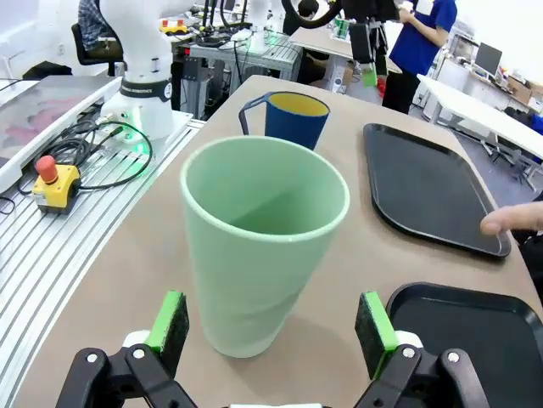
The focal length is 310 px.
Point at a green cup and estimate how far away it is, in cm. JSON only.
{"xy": [259, 246], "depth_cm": 12.5}
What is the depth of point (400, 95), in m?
1.705
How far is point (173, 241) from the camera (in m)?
0.317
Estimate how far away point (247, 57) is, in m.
1.540
